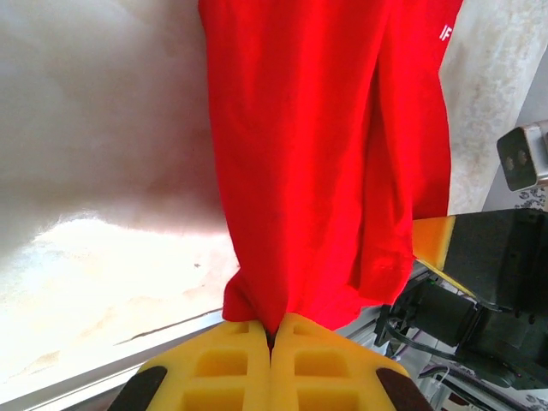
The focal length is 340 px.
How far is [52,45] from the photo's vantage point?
9.1cm

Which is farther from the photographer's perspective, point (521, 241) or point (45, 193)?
point (521, 241)

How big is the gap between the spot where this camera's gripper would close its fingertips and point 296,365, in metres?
0.025

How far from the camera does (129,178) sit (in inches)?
4.68

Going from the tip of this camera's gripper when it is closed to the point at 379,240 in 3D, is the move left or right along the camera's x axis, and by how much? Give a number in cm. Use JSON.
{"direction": "right", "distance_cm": 6.7}

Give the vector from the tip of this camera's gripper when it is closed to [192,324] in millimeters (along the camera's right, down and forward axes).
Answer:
(-38, 23, 72)

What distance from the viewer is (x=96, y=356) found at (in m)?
0.133

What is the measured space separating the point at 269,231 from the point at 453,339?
0.390 meters

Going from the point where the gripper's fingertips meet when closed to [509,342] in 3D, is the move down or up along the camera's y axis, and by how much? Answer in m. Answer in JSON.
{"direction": "down", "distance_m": 0.104}

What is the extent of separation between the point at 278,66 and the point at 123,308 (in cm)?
11.3

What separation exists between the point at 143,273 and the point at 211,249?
33 mm

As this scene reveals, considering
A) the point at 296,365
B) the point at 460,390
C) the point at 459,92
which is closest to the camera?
the point at 296,365

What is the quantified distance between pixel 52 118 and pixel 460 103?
356mm

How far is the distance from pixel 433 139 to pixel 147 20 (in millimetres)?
188

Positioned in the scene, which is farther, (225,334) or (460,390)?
(460,390)

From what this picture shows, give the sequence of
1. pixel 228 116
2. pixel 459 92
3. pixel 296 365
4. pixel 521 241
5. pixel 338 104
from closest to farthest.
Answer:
pixel 296 365, pixel 228 116, pixel 338 104, pixel 521 241, pixel 459 92

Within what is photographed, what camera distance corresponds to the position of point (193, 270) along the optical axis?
155 millimetres

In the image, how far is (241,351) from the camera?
71 millimetres

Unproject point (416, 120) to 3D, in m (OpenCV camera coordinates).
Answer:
(0.094, -0.056, 0.212)

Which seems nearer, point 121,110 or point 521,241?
point 121,110

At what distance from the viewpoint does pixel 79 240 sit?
113 mm

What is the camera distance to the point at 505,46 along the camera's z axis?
0.375 m

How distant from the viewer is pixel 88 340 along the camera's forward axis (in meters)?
0.129

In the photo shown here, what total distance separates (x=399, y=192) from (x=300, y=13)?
0.384ft

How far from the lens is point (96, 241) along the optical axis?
118mm

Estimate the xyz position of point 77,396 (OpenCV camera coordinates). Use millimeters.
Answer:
(-74, 74, 130)

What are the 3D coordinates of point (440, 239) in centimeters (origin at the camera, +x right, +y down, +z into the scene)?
(10.7, 1.9, 20.8)
